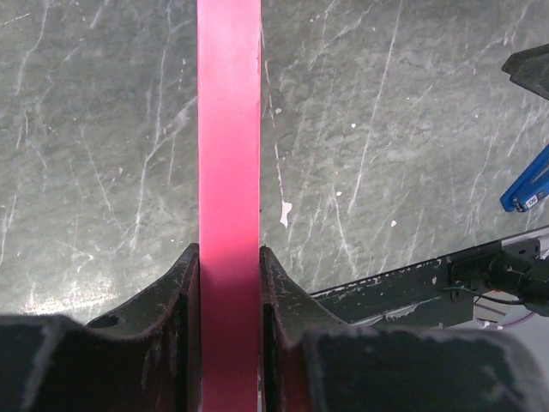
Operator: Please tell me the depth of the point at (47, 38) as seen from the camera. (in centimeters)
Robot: 36.7 centimeters
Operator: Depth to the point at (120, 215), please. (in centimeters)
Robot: 41.9 centimeters
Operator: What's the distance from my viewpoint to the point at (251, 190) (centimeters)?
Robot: 11.6 centimeters
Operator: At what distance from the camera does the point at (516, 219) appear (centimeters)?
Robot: 66.5 centimeters
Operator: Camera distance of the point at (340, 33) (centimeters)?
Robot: 49.1 centimeters
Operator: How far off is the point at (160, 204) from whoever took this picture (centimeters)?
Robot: 43.5 centimeters
